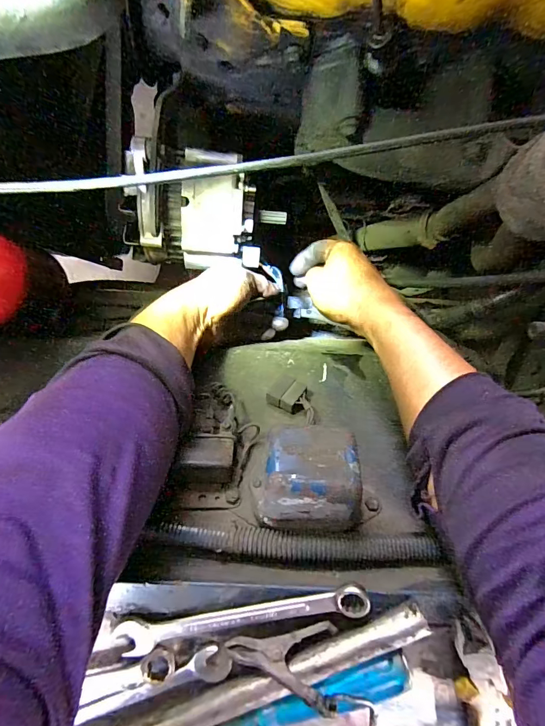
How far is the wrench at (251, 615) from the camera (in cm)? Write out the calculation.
Edge pixels: (115, 639), (370, 600)
Physical span across the view ≈ 17.0 cm
Span in pixels = √((370 − 115)² + (639 − 600)²) = 258 px
Focal length ≈ 390 px
Depth = focal length × physical span ÷ span in pixels = 390 × 17.0 ÷ 258 = 25.7 cm
